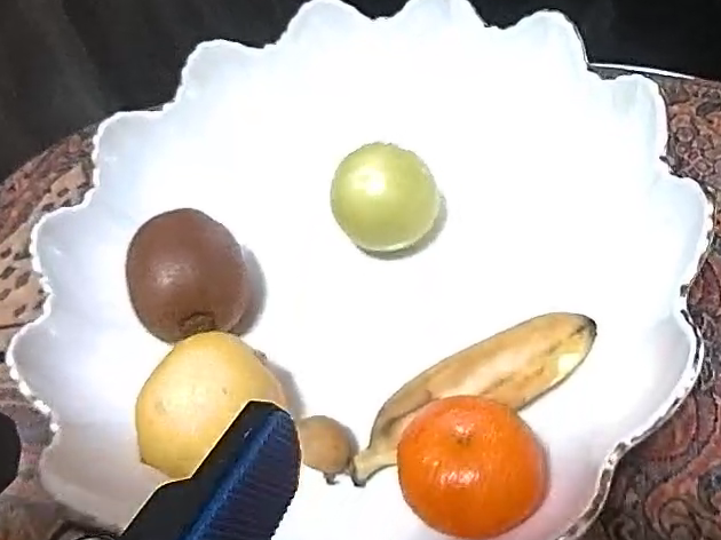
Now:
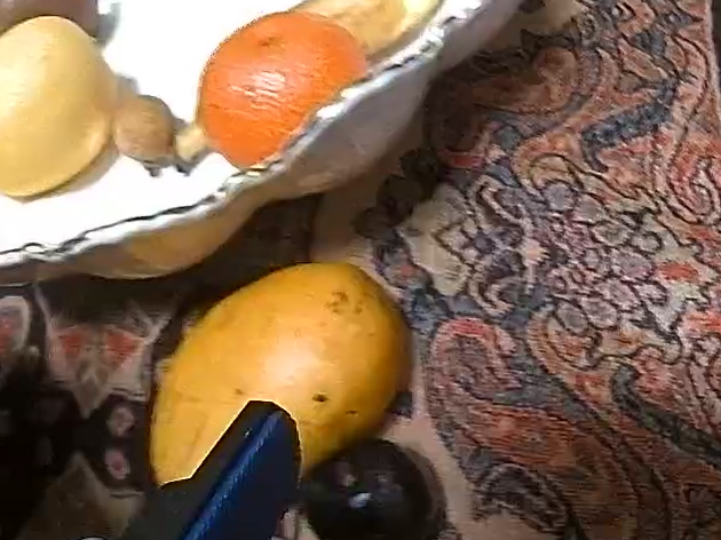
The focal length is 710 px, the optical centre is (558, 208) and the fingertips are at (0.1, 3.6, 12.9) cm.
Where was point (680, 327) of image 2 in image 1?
out of view
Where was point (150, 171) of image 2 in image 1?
[328, 479]
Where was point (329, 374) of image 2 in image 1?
out of view
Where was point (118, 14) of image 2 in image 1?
[262, 286]
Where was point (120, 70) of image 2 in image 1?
[274, 357]
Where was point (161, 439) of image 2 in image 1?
out of view
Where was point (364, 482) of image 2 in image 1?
out of view
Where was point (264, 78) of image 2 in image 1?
[460, 474]
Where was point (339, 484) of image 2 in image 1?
out of view
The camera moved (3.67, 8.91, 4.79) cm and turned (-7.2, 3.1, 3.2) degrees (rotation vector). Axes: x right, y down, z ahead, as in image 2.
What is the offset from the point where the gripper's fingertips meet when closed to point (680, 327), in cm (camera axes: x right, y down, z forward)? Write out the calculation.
Same point in image 1: out of view, so can't triangulate
Estimated depth ≈ 17.9 cm
Right of the camera = (x - centre x) × depth / focal length = (680 - 558) × 17.9 / 710 = 3.1 cm
Down from the camera = (y - centre y) × depth / focal length = (327 - 208) × 17.9 / 710 = 3.0 cm
Offset = (right, down, depth) - fingertips = (3.1, 3.0, 17.9) - (0.1, 3.6, 12.9) = (3.0, -0.6, 5.0) cm
Would closing now pinch that exact spot? no
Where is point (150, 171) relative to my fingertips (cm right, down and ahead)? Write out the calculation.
Same point in image 1: (328, 479)
Lens distortion: too large to triangulate
Estimated depth ≈ 20.7 cm
Right of the camera ≈ -13.5 cm
Down from the camera ≈ -1.2 cm
Offset = (right, down, depth) - fingertips = (-13.5, -1.2, 20.7) - (0.1, 3.6, 12.9) = (-13.6, -4.8, 7.8) cm
Would closing now pinch that exact spot? no
